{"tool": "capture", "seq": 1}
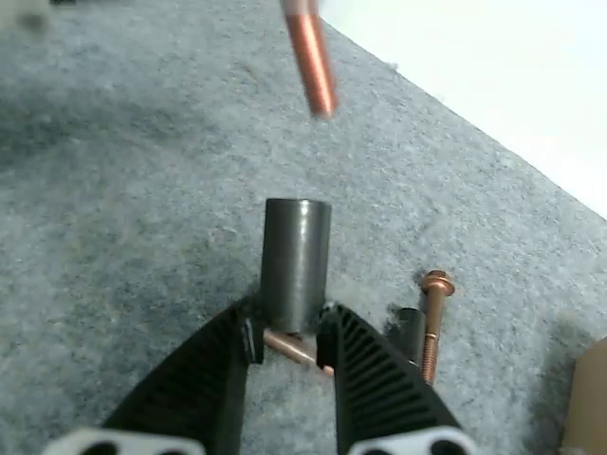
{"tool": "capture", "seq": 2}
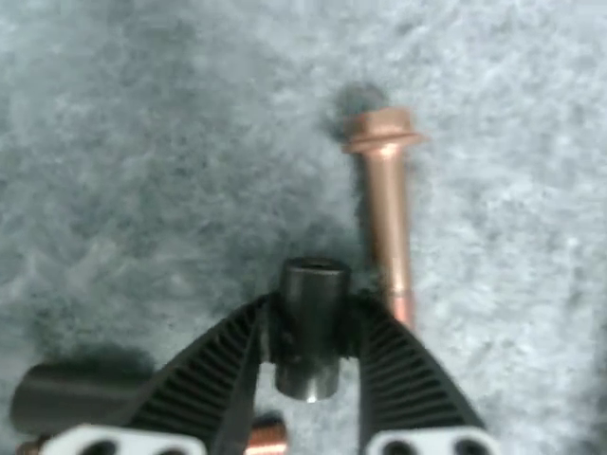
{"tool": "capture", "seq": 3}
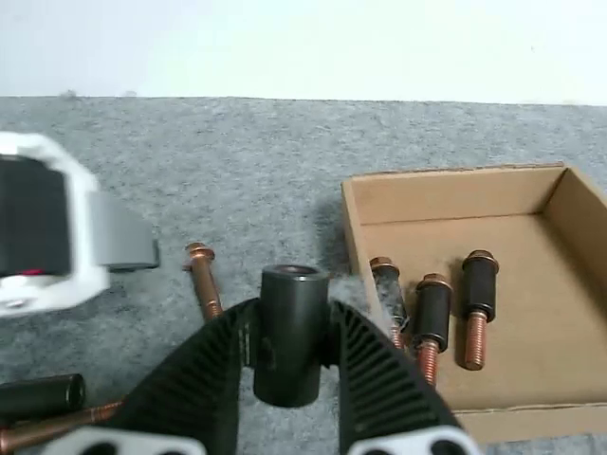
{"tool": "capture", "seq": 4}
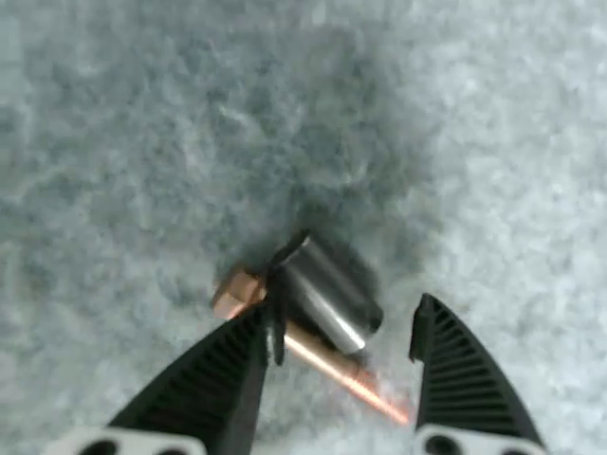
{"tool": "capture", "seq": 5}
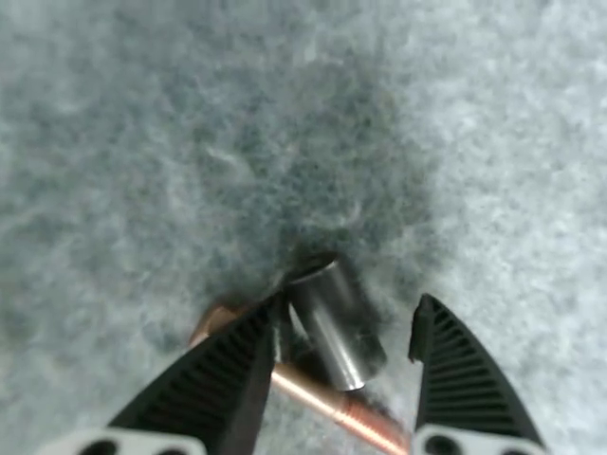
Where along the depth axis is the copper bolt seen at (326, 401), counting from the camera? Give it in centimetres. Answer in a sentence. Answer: I'd estimate 13.2cm.
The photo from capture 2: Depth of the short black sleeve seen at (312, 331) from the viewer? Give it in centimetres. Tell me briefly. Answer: 10.4cm or so.
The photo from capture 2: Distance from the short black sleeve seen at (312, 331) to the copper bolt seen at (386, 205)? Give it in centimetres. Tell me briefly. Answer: 3.6cm
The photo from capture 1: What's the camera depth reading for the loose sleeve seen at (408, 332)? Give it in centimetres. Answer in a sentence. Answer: It's about 22.1cm away.
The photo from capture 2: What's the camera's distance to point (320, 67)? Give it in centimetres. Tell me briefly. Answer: Somewhere near 11.2cm.
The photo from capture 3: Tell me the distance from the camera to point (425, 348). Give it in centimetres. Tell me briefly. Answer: Maybe 21.1cm.
